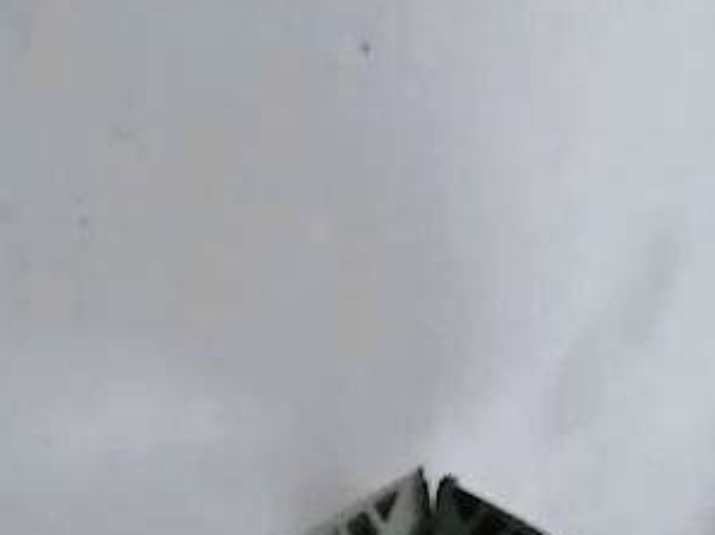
Q: Estimate how far from the lens point [39, 377] is. Answer in a sentence.
A: That's 13.3 cm.
Q: Need depth of point [591, 303] from the camera. Answer in a sentence.
A: It's 12.5 cm away.
Q: If I'm looking through this camera, how far away is point [145, 490]? Tell me briefly.
A: Approximately 13.4 cm.
Q: So how far is point [421, 58] from point [39, 377]? Answer in a sentence.
A: That's roughly 5.8 cm.
Q: For this image, determine the depth of point [368, 190]. Tell me briefly.
A: Maybe 12.5 cm.
Q: Tell me how far into the scene point [421, 58] sits, measured from the camera. Answer in a sentence.
A: Its depth is about 12.2 cm.
Q: distance point [591, 303] and point [325, 224]
Tell me briefly.
A: Straight line: 3.2 cm.
